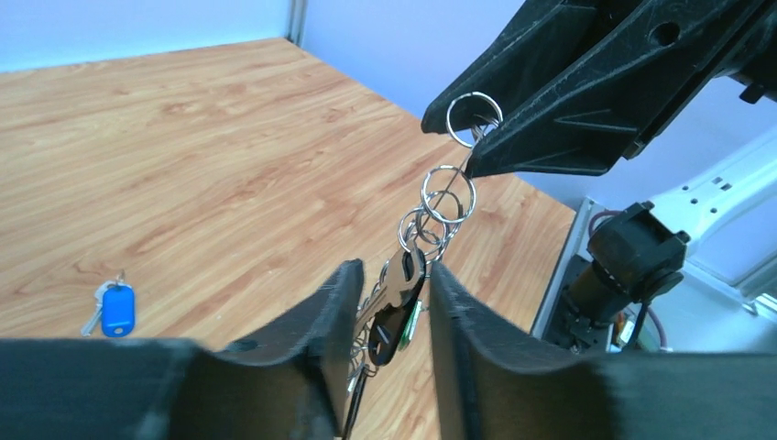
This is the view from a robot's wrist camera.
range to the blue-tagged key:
33.2 cm
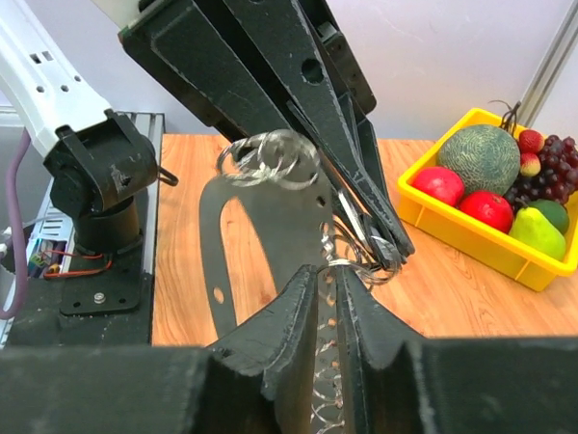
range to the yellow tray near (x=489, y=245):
53.4 cm
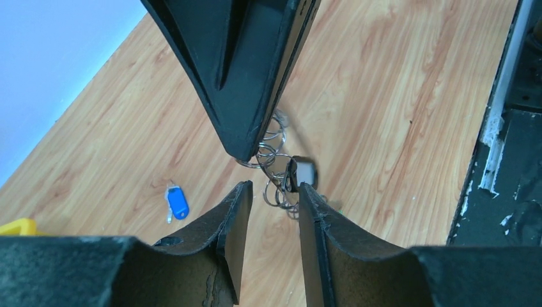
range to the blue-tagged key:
37.9 cm
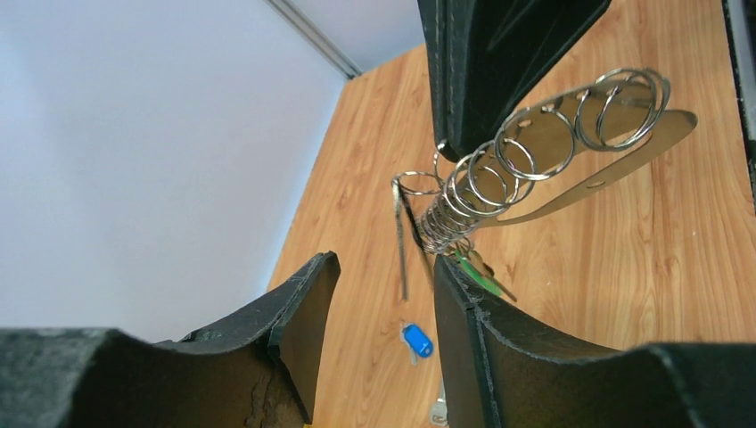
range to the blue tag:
46.1 cm
